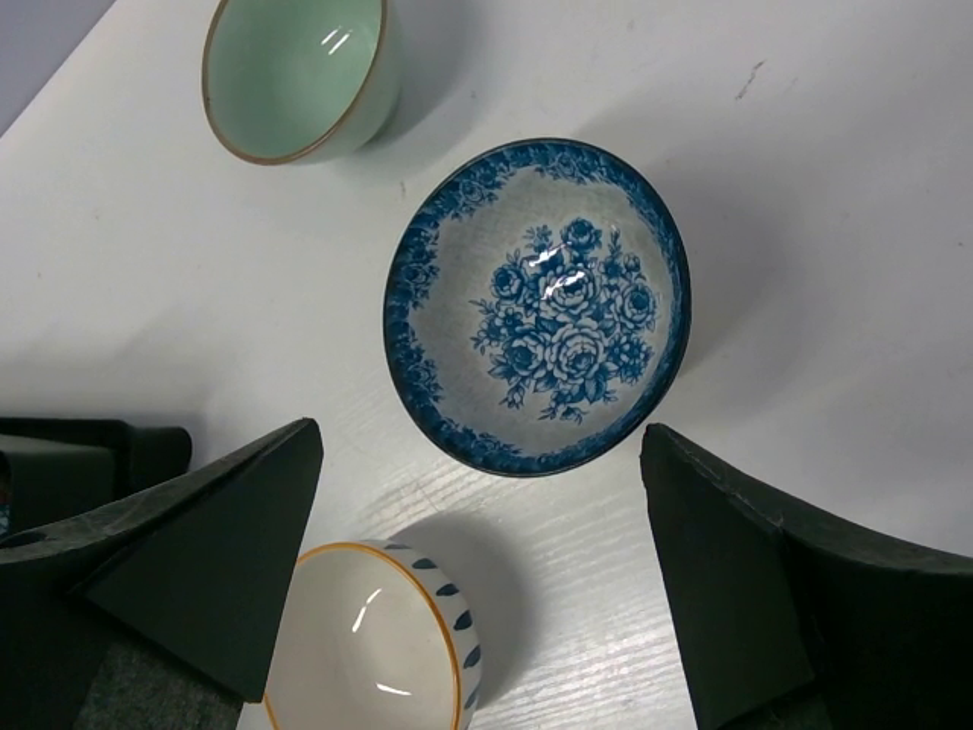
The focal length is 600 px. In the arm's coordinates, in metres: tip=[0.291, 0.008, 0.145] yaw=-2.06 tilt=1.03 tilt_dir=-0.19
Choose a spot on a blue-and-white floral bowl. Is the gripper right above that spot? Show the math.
Blue-and-white floral bowl: at (538, 288)
Where the gripper would land: (579, 428)
Gap right in the image ≈ -0.025 m
Gap up in the image ≈ 0.059 m
Image right, in the arm's axes = (cos(yaw), sin(yaw)) = (cos(-2.06), sin(-2.06)) = (-0.470, -0.883)
Image up, in the arm's axes = (-sin(yaw), cos(yaw)) = (0.883, -0.470)
Move = gap right · image right + gap up · image up = -0.025 · (-0.470, -0.883) + 0.059 · (0.883, -0.470) = (0.064, -0.006) m
New position = tip + move = (0.291, 0.008) + (0.064, -0.006) = (0.355, 0.002) m
Length of the move = √(0.064² + (-0.006)²) = 0.064 m
Lined up (within 0.02 m)? 0.064 ≥ 0.02, so no
